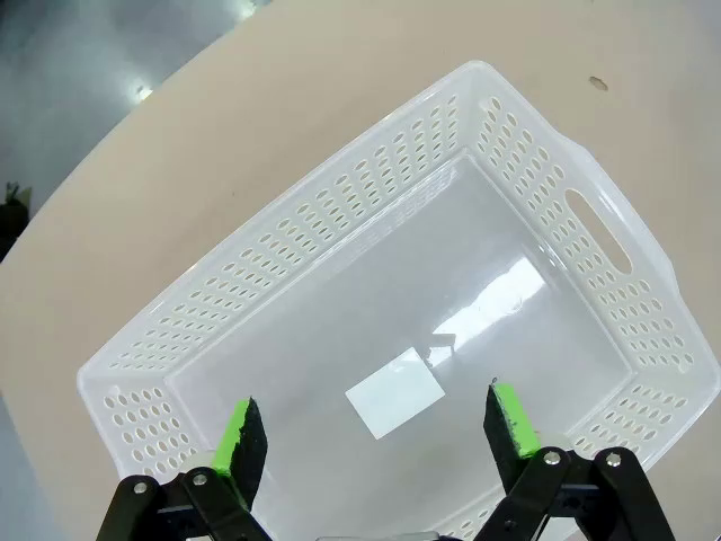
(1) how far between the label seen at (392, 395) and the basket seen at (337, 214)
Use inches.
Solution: Around 4.4 in, point to point.
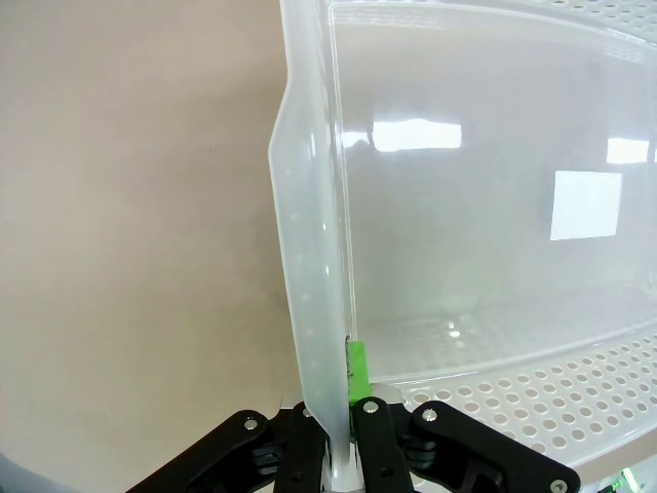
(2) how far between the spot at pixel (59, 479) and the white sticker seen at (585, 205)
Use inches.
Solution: Around 20.5 in, point to point.
